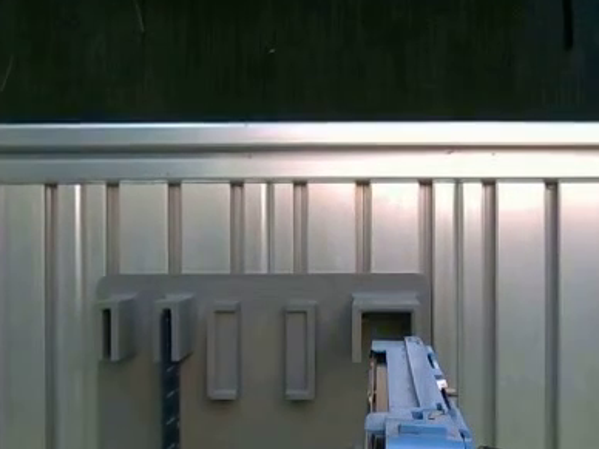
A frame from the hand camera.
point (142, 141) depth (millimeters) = 397
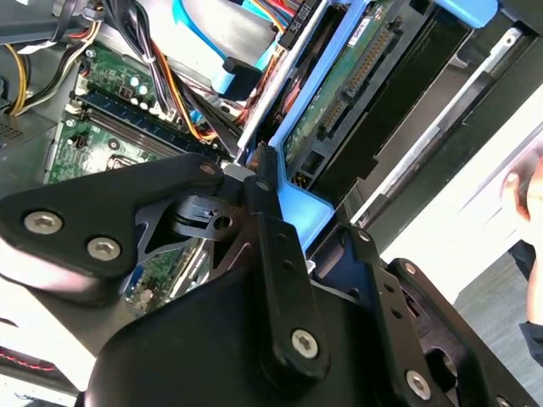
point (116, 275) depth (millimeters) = 63
